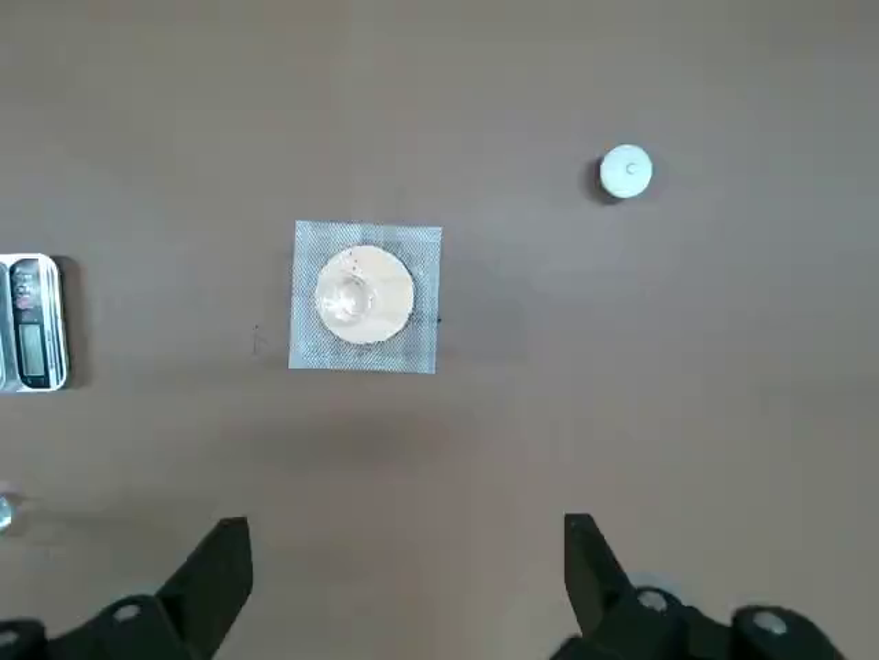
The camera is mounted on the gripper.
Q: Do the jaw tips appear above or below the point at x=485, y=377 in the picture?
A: below
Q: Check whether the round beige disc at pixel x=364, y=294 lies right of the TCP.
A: no
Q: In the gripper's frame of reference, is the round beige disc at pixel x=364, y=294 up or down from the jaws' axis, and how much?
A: up by 52 mm
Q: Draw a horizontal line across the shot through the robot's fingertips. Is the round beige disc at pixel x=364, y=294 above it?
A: yes
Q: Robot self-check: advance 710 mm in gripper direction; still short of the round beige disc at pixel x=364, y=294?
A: no
